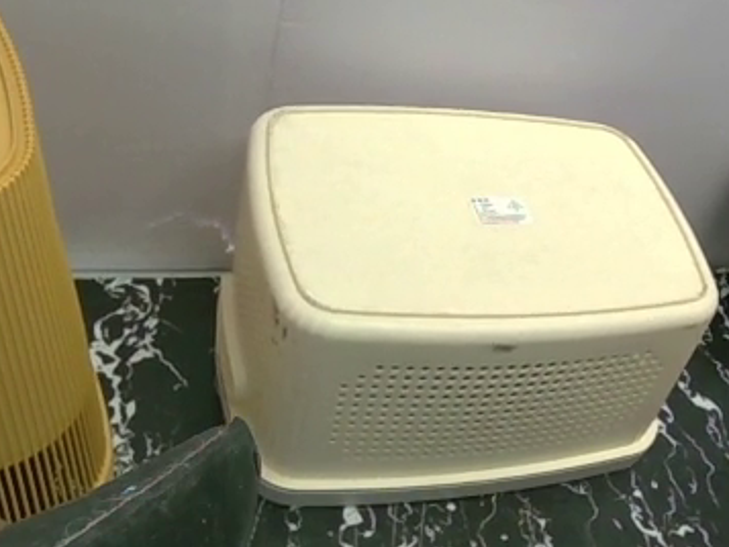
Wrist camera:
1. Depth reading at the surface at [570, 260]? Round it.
Approx. 25 inches.
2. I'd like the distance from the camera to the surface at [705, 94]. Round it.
Approx. 32 inches.
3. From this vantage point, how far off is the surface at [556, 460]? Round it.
Approx. 28 inches.
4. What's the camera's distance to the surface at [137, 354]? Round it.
Approx. 30 inches.
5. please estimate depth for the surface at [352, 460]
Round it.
Approx. 26 inches.
